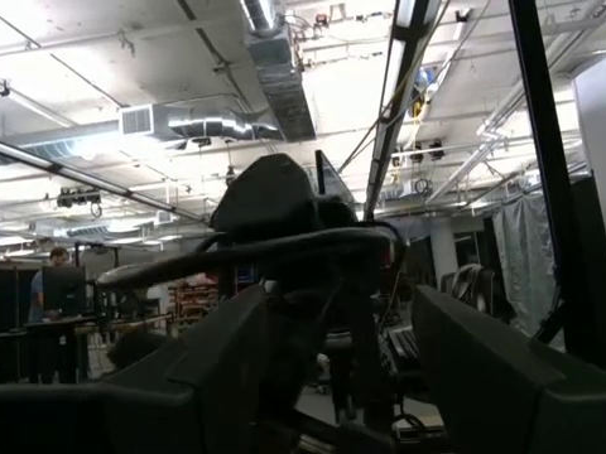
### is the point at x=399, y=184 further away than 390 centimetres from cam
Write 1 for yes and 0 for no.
1

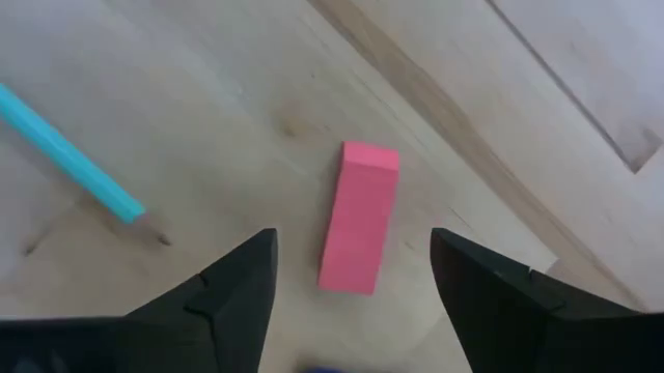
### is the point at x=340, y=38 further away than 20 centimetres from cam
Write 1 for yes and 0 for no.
0

